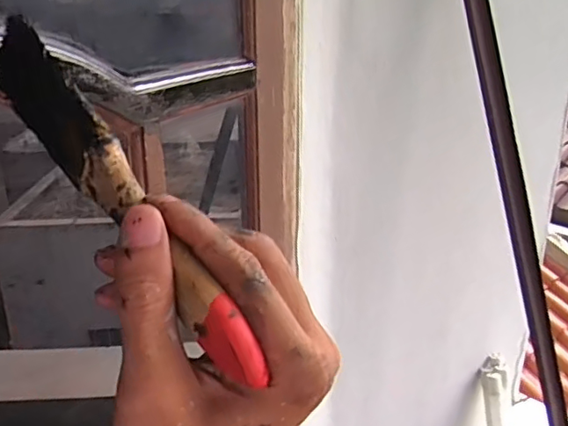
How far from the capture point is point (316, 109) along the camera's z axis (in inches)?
25.66

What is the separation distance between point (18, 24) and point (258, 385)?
168mm

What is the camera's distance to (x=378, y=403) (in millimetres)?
1097

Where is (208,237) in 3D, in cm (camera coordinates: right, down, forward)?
(-2.6, 0.9, 19.5)

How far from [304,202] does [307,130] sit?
0.084 meters

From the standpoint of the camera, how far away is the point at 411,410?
3.922ft

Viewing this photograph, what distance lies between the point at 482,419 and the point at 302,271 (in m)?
0.807

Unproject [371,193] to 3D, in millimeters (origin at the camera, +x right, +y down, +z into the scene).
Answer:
(129, -29, 832)

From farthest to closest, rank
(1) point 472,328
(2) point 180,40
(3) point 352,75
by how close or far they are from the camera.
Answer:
(1) point 472,328
(3) point 352,75
(2) point 180,40

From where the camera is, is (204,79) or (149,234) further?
(204,79)

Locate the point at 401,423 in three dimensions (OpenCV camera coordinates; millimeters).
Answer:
(247, 444, 1180)

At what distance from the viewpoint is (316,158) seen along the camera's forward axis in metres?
0.668

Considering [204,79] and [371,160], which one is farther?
[371,160]

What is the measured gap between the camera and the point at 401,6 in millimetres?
709

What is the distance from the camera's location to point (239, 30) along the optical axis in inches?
18.46

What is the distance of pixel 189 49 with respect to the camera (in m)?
0.402

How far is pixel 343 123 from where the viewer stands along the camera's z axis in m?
0.714

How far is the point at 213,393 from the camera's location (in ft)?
0.627

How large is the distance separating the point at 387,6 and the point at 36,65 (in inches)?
22.31

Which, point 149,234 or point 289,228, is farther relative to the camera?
point 289,228

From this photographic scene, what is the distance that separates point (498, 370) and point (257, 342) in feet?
3.681

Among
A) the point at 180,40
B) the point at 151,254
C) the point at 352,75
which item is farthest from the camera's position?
the point at 352,75

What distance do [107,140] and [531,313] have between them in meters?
0.754
